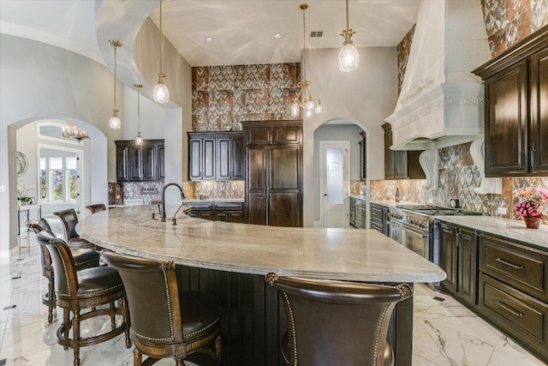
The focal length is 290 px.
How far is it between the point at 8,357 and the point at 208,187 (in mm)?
4845

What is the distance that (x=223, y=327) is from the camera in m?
1.96

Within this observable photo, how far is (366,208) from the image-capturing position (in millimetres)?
6297

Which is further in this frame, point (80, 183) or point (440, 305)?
point (80, 183)

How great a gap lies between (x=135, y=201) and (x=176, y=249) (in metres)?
6.27

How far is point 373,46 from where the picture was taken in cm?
586

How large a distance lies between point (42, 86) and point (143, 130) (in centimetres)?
225

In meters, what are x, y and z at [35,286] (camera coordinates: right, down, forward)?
(-3.21, 1.39, 3.87)

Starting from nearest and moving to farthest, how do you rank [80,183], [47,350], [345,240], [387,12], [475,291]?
[345,240]
[47,350]
[475,291]
[387,12]
[80,183]

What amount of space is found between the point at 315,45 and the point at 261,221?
3.76 meters

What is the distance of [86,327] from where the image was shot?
280 centimetres

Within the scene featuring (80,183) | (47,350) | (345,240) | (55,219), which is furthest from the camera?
(55,219)

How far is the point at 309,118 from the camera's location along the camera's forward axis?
6016 mm

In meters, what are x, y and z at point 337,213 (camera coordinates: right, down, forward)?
(1.91, 0.92, 8.62)

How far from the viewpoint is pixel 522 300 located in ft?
7.87

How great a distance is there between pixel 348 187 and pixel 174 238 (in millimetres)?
7129

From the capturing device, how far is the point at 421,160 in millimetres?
4828

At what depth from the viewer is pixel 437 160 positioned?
15.2 ft

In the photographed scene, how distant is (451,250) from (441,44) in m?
2.51

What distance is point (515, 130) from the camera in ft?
9.10

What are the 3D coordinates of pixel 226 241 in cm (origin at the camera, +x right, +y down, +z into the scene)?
(-33, 41, 201)

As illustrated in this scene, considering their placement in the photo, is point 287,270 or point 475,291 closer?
point 287,270
